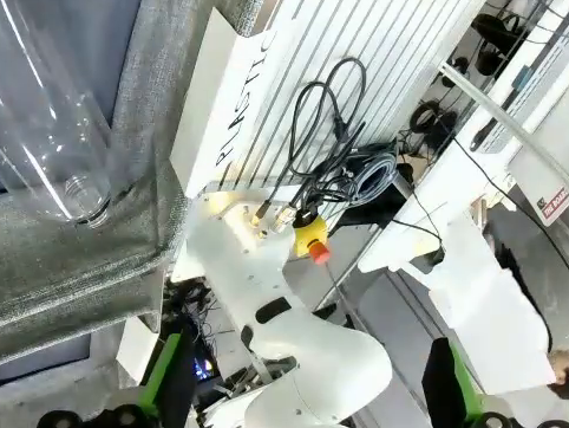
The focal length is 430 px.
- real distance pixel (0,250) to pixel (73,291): 7.4 cm
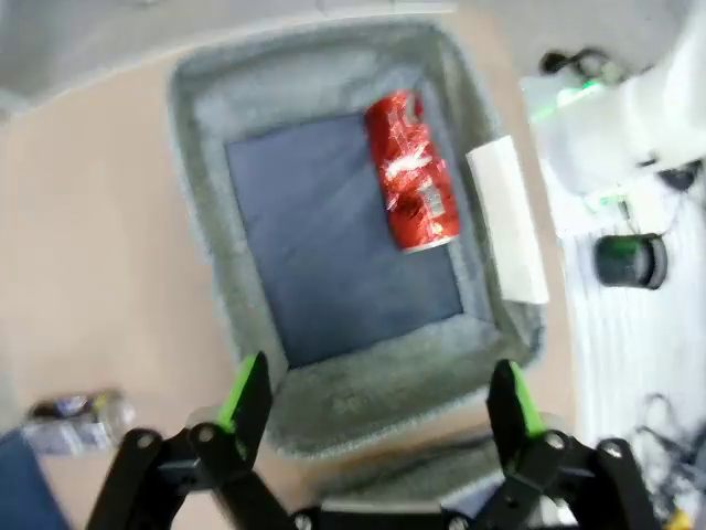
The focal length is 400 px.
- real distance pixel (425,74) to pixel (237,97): 16.4 cm
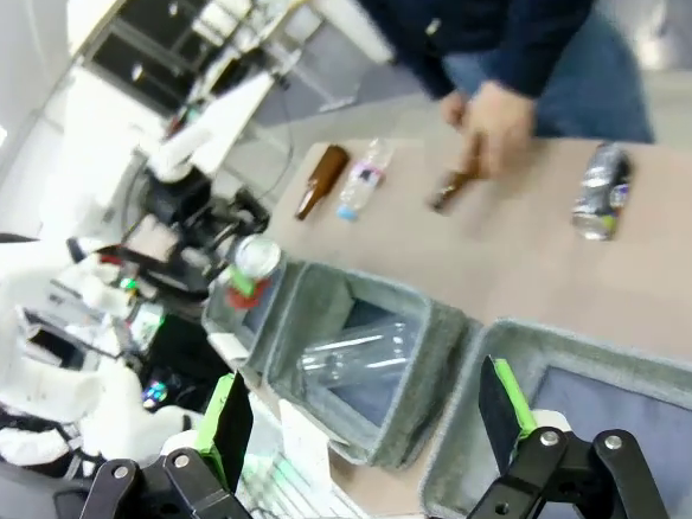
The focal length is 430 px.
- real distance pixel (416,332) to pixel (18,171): 599.1 cm
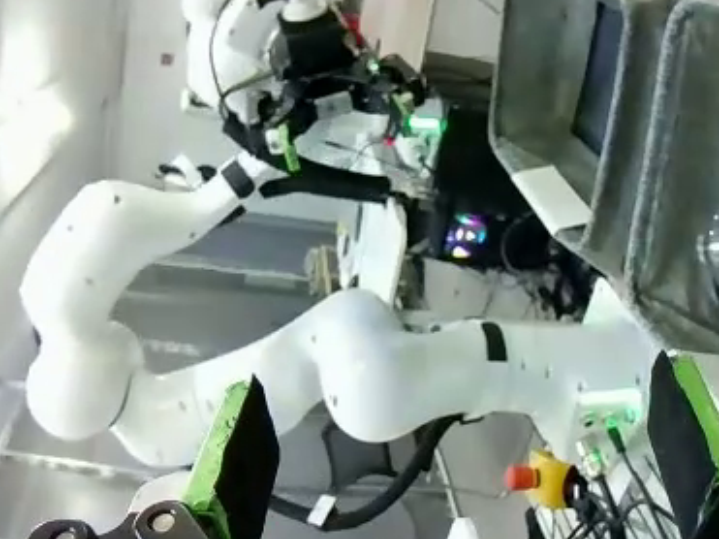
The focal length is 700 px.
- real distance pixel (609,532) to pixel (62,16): 455.0 cm
